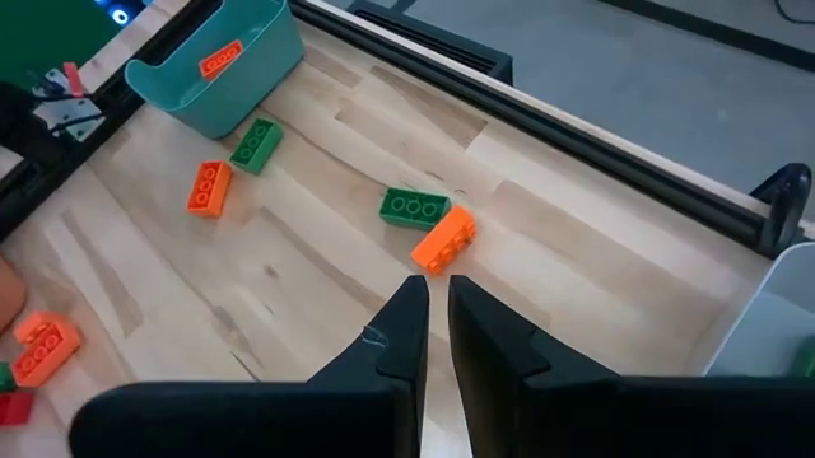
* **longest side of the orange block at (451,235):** 6 cm
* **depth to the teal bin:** 47 cm
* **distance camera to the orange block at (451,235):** 37 cm
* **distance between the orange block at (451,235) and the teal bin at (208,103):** 32 cm
